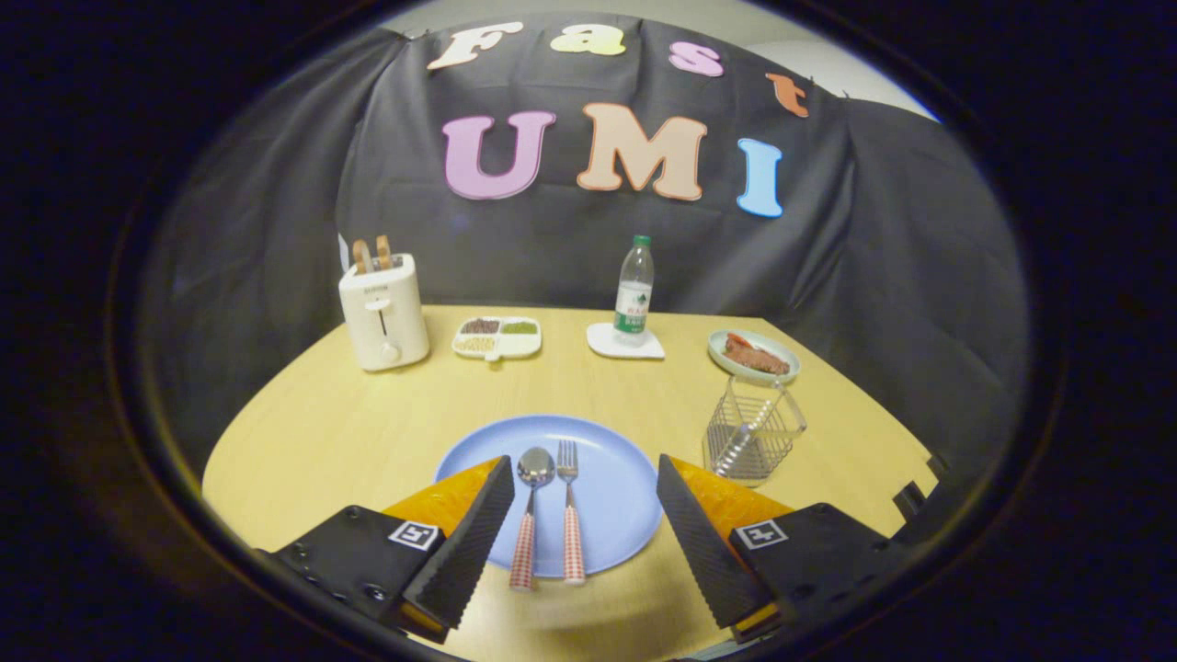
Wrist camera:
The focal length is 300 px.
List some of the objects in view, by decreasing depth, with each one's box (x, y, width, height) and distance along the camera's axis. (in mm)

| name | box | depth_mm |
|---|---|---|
| colorful letter | [737, 138, 46, 80] | 704 |
| colorful letter | [442, 111, 114, 89] | 624 |
| colorful letter | [577, 103, 130, 97] | 608 |
| white coaster | [587, 323, 78, 36] | 576 |
| plastic bottle | [613, 235, 42, 111] | 513 |
| cooked steak | [725, 336, 65, 39] | 512 |
| white divided plate | [451, 316, 91, 45] | 486 |
| white toaster | [338, 254, 91, 117] | 347 |
| silver fork | [557, 440, 29, 146] | 276 |
| silver spoon | [509, 447, 46, 144] | 264 |
| blue plate | [435, 416, 227, 161] | 226 |

